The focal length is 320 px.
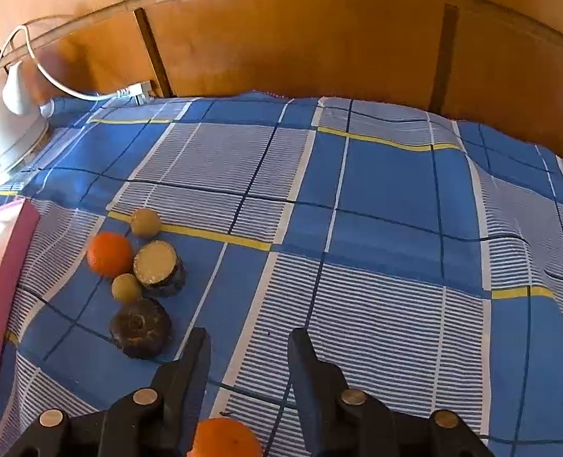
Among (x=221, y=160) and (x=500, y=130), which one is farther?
(x=500, y=130)

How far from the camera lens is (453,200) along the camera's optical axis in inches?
10.01

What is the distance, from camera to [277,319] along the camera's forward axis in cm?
20.3

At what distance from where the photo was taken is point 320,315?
0.20m

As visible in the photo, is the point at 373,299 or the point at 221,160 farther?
the point at 221,160

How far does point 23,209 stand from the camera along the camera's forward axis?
0.817ft

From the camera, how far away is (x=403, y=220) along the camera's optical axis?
0.25 m

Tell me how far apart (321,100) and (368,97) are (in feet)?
0.21

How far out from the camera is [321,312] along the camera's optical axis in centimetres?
20.6

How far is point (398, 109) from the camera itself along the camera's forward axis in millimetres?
350

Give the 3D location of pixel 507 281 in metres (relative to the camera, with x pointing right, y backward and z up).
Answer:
(0.177, -0.197, -0.036)

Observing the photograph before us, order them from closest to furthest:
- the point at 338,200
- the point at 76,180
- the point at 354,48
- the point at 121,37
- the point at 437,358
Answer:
the point at 437,358
the point at 338,200
the point at 76,180
the point at 354,48
the point at 121,37

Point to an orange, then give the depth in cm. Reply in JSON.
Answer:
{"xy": [224, 452], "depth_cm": 12.3}

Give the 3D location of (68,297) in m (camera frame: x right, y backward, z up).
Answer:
(-0.179, -0.218, -0.056)

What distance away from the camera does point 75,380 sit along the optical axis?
17.4 cm

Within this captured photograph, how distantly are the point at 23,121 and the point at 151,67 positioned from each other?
212 millimetres

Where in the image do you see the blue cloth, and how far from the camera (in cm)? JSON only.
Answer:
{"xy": [410, 253], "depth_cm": 22.8}

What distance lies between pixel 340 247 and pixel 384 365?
0.305ft

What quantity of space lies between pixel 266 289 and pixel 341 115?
0.740 ft
